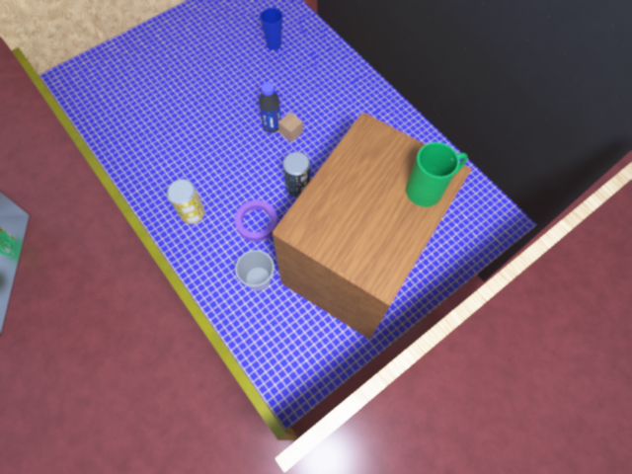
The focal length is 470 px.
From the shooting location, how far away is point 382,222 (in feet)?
2.928

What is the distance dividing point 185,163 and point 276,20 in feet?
1.695

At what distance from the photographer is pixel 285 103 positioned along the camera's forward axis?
4.512ft

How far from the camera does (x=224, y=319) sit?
1122mm

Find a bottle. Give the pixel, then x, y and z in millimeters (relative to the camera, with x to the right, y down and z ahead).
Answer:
(270, 109), at (-120, -334, 1237)

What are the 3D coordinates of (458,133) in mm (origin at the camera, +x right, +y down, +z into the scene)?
(511, -370, 1697)

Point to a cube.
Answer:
(290, 126)

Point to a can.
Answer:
(186, 200)

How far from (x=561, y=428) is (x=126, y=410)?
1.769m

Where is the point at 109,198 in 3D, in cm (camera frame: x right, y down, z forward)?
(-100.7, -18.5, 230.6)

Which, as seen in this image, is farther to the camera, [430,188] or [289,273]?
[289,273]

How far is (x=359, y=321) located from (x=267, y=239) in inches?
13.16

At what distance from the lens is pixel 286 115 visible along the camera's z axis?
4.266 ft

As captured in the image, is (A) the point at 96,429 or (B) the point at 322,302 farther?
(A) the point at 96,429

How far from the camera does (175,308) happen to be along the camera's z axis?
82.56 inches

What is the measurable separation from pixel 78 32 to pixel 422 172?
115.1 centimetres

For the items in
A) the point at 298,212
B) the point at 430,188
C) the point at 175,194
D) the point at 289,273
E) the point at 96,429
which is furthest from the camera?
the point at 96,429

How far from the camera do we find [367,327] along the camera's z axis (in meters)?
1.027

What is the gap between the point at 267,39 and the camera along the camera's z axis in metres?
1.418

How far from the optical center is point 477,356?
2033 millimetres
